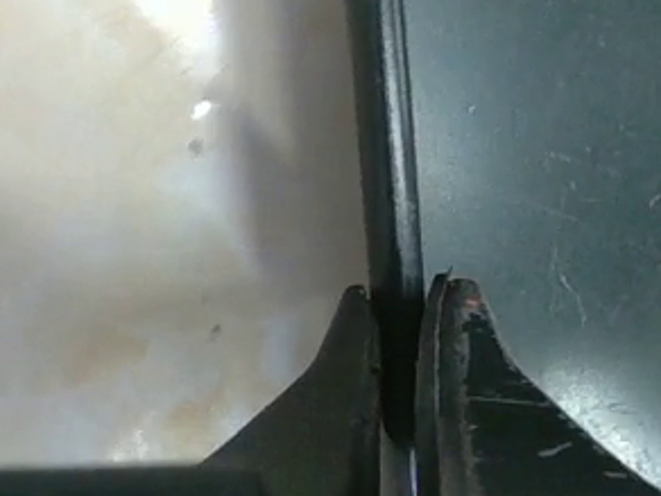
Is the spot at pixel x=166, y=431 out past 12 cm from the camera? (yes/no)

Yes.

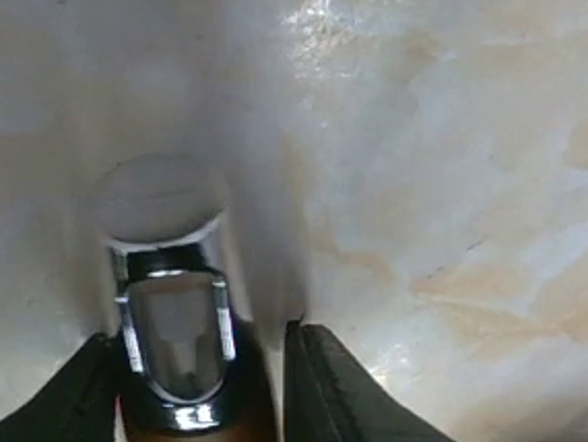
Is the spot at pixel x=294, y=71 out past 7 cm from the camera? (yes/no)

Yes.

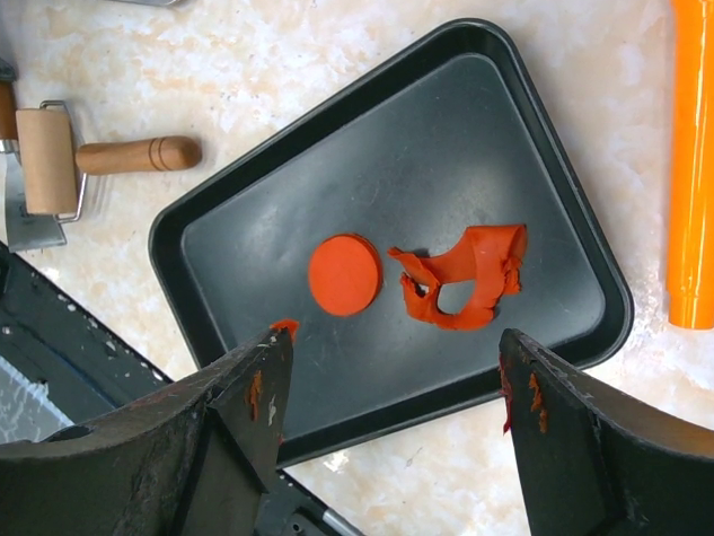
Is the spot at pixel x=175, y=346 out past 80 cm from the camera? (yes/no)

No.

